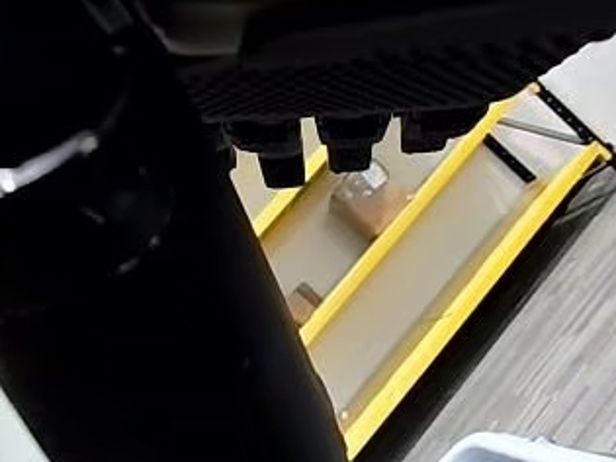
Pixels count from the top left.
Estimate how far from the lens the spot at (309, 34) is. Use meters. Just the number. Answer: 0.059
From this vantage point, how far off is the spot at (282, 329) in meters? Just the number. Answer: 0.067
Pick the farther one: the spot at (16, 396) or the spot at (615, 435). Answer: spot at (615, 435)
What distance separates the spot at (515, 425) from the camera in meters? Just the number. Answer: 1.458
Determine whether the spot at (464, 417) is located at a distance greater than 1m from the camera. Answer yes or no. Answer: Yes
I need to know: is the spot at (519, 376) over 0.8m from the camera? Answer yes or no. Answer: Yes
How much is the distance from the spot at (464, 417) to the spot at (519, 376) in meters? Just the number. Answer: 0.216
